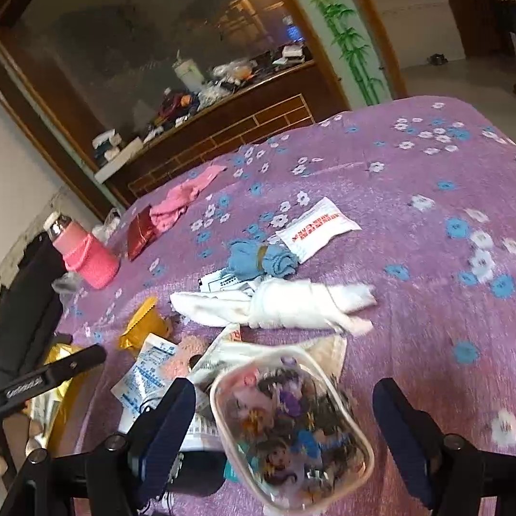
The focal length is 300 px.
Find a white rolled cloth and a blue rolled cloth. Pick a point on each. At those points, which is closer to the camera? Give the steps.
White rolled cloth: at (299, 303), depth ≈ 22.5 cm
Blue rolled cloth: at (262, 258), depth ≈ 28.7 cm
Depths: 22.5 < 28.7
Closer: white rolled cloth
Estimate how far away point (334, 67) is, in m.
0.85
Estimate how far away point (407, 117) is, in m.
0.41
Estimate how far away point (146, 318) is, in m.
0.28
